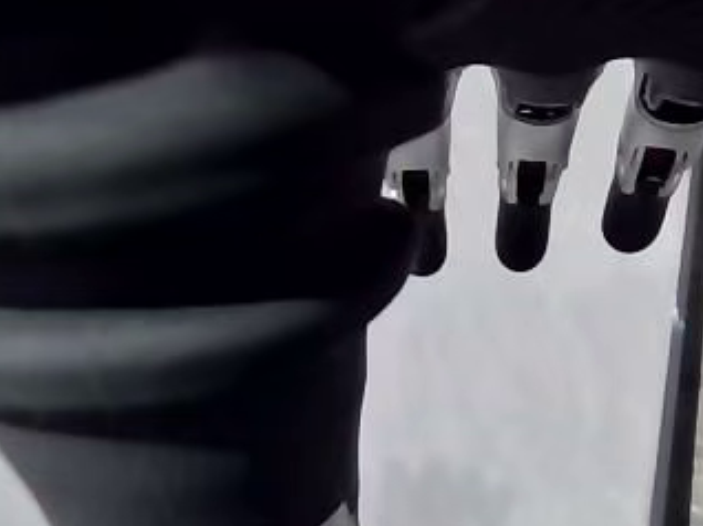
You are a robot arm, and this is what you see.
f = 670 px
**please estimate depth for the point at <620, 522>
[centimetres] Leave out the unit.**
51.0

**Determine whether the point at <553, 421> is positioned at a distance of less than 70 centimeters from the camera.**
Yes.

**Compute the depth of the point at <558, 54> in camera coordinates. [centimetres] Leave out the unit.**
7.2

**i need the depth for the point at <684, 498>
[centimetres] Leave out the unit.**
57.0

**closer one? the point at <465, 425> / the point at <593, 409>**
point at <465, 425>

**Depth to the point at <584, 62>, please. [centimetres] Leave out the unit.**
7.5

